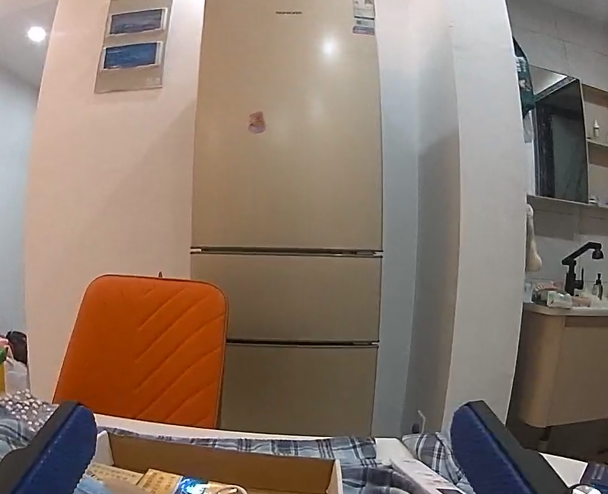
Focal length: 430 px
Q1. Would you say pixel (536, 110) sits under 230 cm away from the camera?
A) No B) Yes
A1. B

Q2. The white remote seen at (432, 489) vs pixel (279, 83): is the first one farther from the camera?
A) Yes B) No
A2. B

Q3. Which is farther from the spot the photo was taken from, pixel (327, 296) or pixel (19, 248)?
A) pixel (19, 248) B) pixel (327, 296)
A3. A

